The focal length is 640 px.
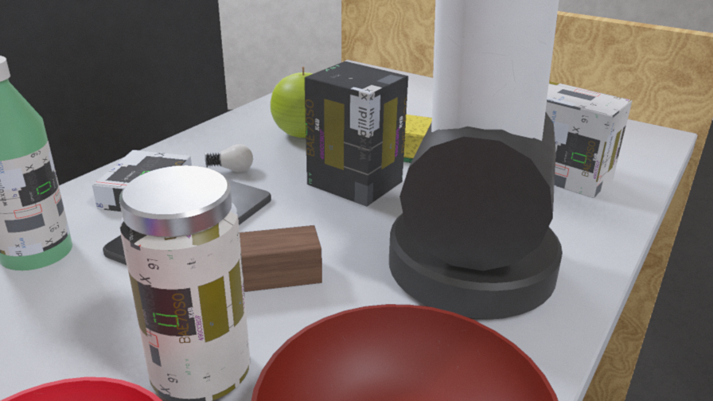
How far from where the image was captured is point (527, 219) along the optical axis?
0.450 metres

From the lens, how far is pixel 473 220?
463 millimetres

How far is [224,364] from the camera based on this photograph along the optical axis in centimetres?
40.3

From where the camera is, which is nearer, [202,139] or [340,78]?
[340,78]

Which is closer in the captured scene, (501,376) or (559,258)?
(501,376)

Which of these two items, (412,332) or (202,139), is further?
(202,139)

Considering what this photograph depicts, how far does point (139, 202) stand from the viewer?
35.4 cm

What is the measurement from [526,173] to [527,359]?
124 millimetres

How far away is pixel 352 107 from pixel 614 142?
278 millimetres

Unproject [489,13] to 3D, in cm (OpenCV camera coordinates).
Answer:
(8.5, -12.0, 40.8)

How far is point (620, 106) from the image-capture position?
0.644 m

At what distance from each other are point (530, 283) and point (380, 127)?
0.218 metres

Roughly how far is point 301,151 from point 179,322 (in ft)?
1.325

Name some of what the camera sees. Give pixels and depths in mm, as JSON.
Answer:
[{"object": "box", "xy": [355, 130], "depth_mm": 612}, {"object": "bulb", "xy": [231, 158], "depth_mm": 687}, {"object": "jar", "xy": [186, 281], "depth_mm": 362}]

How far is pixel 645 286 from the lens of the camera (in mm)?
947

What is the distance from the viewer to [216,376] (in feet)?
1.323

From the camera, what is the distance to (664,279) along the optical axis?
2140 millimetres

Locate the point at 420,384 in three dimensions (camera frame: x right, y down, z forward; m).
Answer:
(0.043, 0.122, 0.424)
